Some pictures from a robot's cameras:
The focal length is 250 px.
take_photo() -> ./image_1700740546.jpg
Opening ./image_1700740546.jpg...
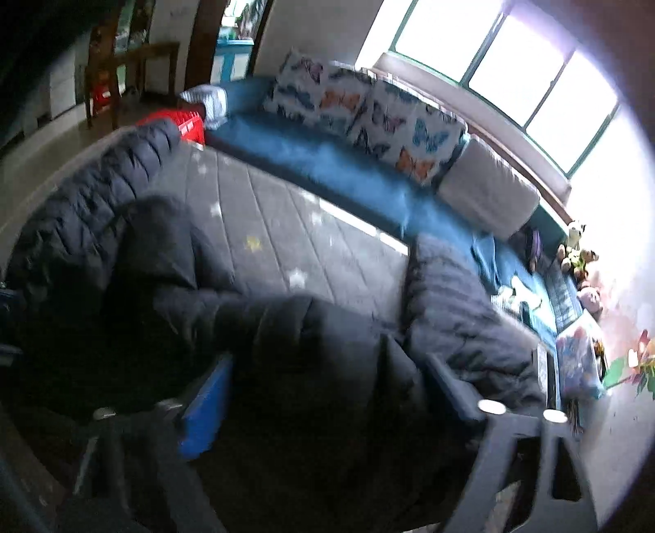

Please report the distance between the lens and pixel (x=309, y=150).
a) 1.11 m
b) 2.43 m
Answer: a
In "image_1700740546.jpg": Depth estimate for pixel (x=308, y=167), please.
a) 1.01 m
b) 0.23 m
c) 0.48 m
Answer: a
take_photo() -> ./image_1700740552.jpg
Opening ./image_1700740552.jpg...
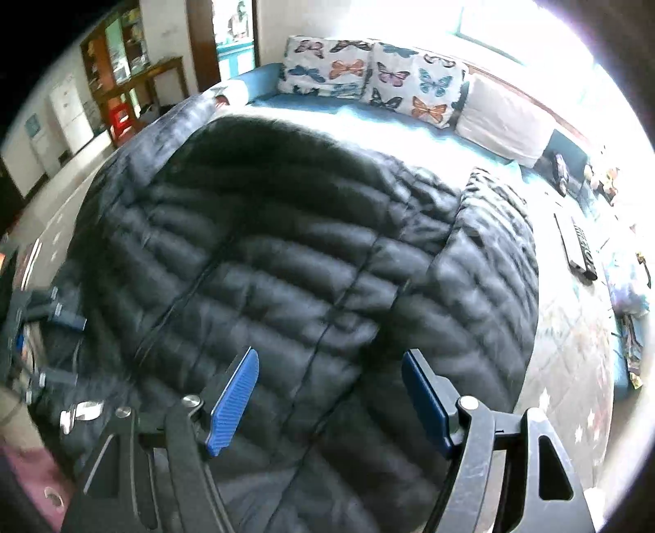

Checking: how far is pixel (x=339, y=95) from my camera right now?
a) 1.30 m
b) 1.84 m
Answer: a
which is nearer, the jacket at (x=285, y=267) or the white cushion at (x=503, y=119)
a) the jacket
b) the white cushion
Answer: a
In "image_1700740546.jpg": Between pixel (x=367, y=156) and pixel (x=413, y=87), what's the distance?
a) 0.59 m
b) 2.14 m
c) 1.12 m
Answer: c
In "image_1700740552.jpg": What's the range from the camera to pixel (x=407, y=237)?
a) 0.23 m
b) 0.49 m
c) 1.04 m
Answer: a
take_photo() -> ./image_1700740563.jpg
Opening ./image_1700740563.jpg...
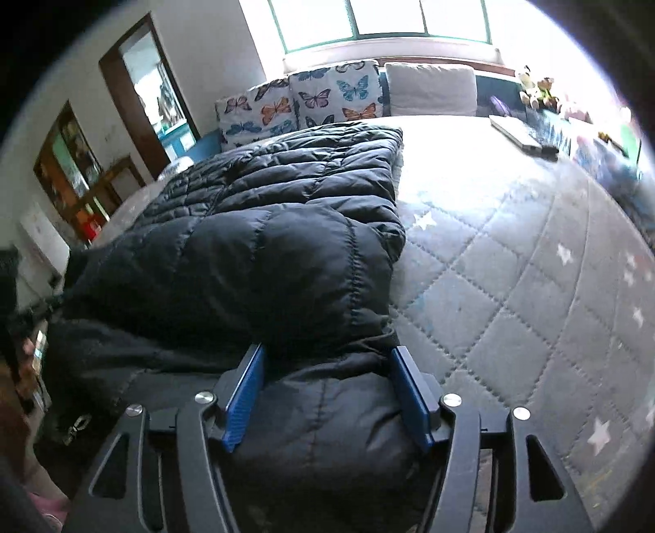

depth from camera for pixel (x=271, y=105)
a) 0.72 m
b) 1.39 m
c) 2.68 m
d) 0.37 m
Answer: b
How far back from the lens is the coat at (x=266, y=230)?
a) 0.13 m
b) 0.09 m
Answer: a
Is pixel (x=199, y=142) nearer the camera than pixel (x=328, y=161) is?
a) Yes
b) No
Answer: b
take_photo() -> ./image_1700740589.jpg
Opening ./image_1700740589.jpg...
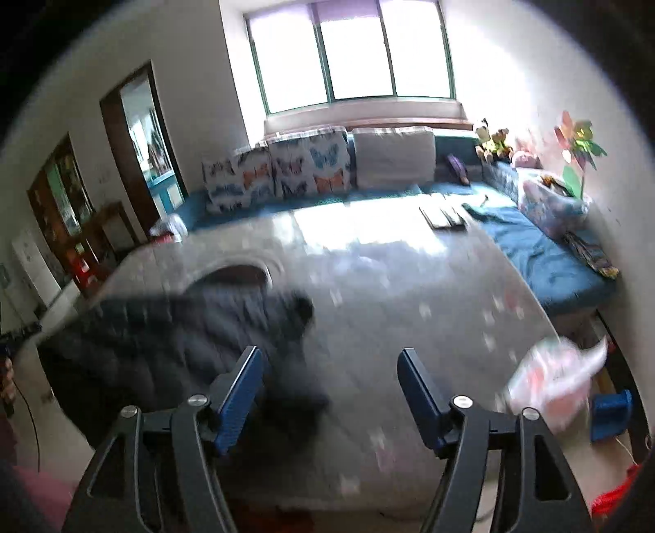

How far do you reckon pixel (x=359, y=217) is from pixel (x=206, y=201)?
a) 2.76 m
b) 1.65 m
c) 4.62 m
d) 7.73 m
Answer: b
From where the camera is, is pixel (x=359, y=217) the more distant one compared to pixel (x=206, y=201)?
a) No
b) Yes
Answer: a
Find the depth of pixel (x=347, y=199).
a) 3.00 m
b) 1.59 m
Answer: b
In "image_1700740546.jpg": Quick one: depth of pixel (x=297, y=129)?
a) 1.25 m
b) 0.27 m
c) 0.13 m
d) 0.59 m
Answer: a
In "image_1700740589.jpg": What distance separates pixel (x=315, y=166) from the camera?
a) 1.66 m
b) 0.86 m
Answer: a
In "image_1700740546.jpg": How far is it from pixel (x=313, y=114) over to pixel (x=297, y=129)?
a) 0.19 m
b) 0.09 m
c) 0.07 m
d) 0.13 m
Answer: a
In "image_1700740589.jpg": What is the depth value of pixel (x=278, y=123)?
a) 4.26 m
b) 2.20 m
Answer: b
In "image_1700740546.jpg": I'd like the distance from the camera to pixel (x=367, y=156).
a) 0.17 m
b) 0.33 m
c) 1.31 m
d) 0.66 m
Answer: c
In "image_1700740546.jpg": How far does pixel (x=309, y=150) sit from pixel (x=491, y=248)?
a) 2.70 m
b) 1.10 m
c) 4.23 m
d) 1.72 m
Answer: b
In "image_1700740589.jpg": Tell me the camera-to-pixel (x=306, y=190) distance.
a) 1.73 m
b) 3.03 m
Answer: a
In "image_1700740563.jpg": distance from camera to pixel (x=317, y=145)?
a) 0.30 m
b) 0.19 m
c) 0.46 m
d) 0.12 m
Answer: a
